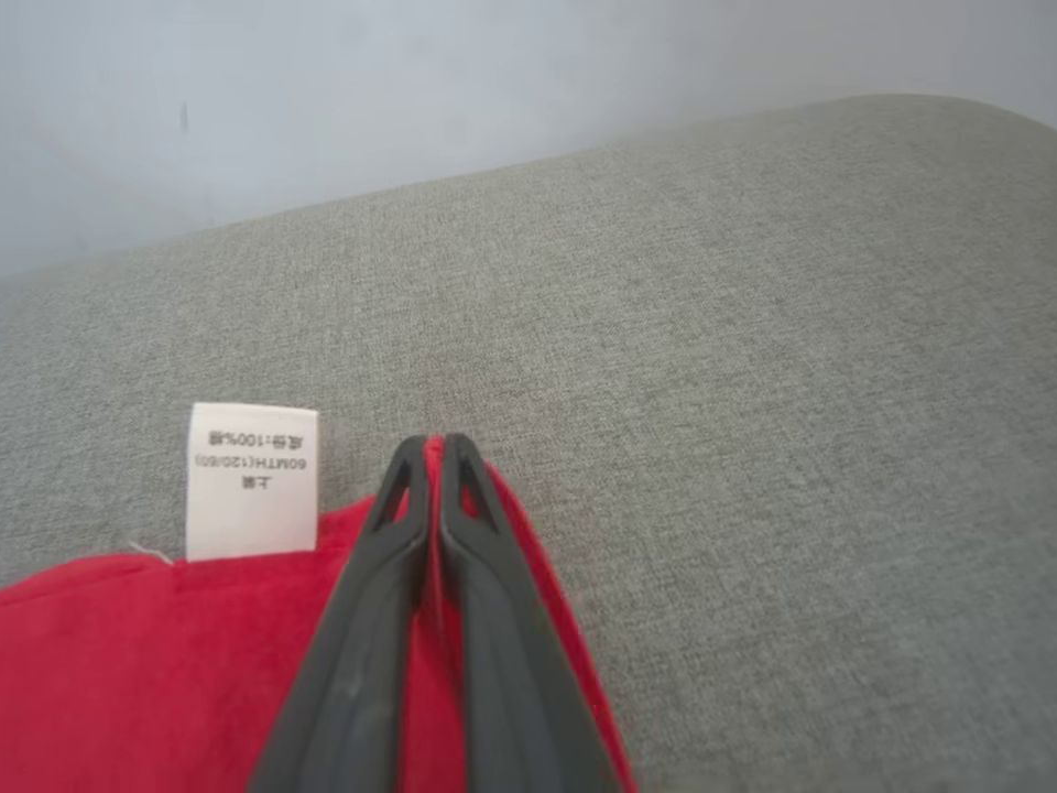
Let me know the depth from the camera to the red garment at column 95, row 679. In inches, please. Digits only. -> 4.1
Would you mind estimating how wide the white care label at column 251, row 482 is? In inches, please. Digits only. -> 0.9
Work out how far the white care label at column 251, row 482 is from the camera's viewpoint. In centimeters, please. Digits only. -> 10.2
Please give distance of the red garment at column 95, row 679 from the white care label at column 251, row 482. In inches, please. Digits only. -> 2.0
